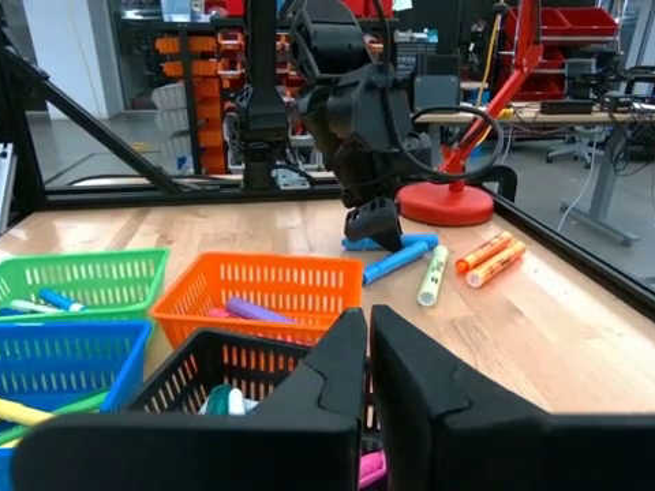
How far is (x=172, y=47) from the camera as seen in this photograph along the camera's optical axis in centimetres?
232.7

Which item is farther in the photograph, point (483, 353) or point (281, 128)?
point (281, 128)

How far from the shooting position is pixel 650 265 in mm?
2187

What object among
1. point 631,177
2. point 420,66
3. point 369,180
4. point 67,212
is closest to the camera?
point 369,180

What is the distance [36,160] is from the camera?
2.261 feet

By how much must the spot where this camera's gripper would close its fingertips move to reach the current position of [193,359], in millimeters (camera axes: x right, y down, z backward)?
(-98, 56, -182)

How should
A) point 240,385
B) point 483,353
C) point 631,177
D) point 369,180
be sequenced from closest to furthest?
point 240,385 < point 483,353 < point 369,180 < point 631,177

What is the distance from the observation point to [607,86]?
2990 millimetres

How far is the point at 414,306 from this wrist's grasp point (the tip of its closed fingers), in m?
0.345

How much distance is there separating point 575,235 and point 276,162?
233.5 centimetres

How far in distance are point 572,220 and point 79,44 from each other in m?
4.410

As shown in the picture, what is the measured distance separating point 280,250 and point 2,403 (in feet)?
1.094

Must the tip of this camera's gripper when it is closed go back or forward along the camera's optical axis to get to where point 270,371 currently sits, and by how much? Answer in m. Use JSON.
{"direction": "forward", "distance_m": 0.188}

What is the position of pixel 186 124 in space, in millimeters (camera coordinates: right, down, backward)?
(-823, -701, -2566)

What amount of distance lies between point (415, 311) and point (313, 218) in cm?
27.3

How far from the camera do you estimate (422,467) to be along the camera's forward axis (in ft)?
0.220

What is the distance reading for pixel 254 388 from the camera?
0.302 metres

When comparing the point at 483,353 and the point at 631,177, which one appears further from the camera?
the point at 631,177

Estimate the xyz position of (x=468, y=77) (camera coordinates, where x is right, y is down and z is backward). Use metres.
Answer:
(1.112, -1.331, -3.527)

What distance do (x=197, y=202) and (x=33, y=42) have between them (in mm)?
4534

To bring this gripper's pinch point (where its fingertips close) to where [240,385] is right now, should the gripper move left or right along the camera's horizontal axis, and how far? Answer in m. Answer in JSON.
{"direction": "left", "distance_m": 0.069}

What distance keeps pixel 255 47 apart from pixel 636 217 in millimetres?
2972

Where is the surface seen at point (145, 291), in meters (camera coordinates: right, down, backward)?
(-0.174, 0.043, -0.418)

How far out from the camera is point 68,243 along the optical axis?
1.897 ft

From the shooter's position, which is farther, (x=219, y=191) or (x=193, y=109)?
(x=193, y=109)

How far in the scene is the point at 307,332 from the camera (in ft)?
1.008

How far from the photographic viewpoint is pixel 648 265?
86.12 inches
